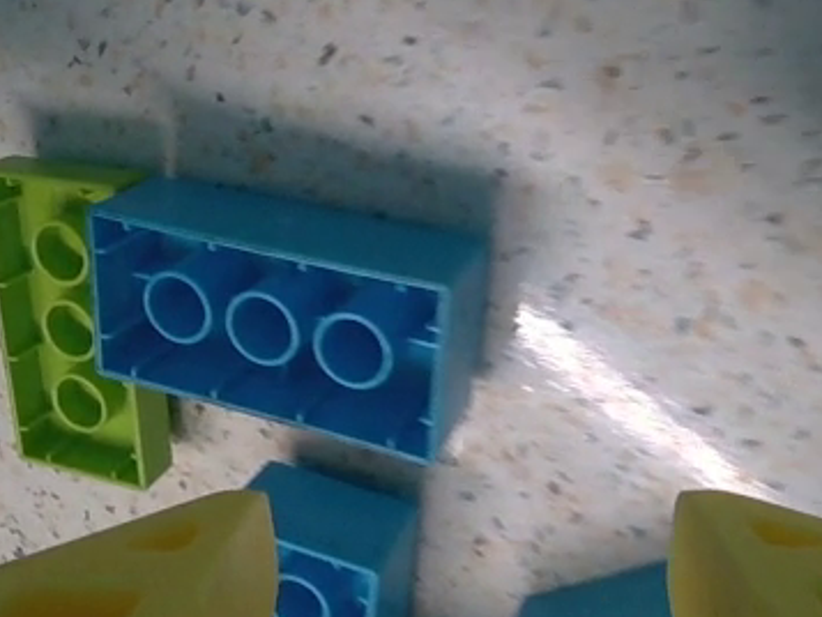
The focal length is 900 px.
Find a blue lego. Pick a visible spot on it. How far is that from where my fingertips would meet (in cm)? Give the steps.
Where the fingertips would meet: pixel (470, 535), depth ≈ 9.3 cm
Blue lego: pixel (323, 318), depth ≈ 14.1 cm
Forward = object depth - fingertip depth = 14.1 - 9.3 = 4.8 cm
Right of the fingertips ≈ -2.2 cm
Down from the fingertips ≈ -1.6 cm
Total distance = √(forward² + right² + down²) = √(4.8² + (-2.2)² + (-1.6)²) = 5.5 cm
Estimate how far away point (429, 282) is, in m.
0.131
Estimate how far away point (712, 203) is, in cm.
13.8
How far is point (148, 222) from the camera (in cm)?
14.4
